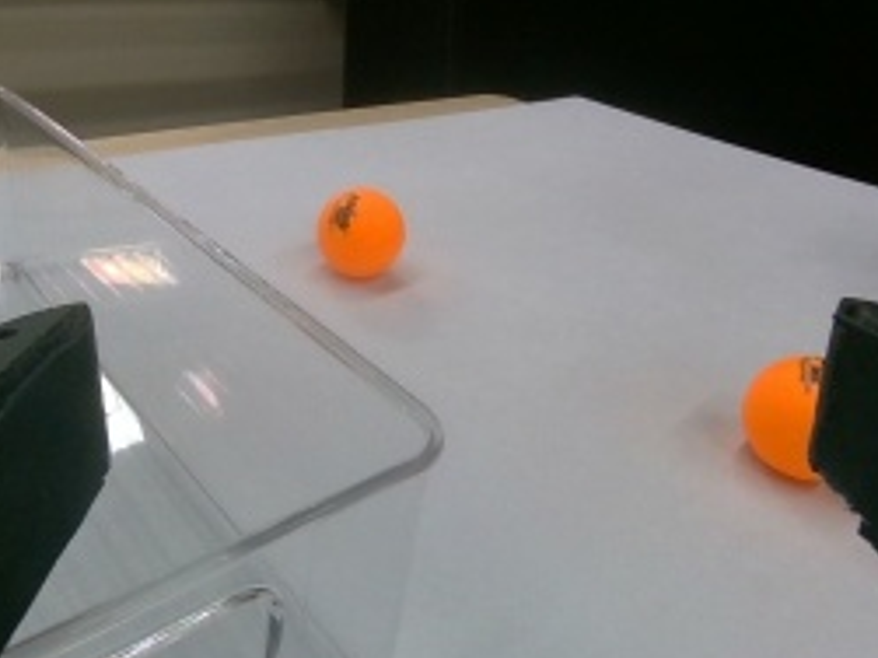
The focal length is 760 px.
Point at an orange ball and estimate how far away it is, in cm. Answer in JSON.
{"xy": [781, 400], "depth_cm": 23.8}
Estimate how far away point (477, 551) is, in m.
0.210
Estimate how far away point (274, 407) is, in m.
0.169
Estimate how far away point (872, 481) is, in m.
0.080
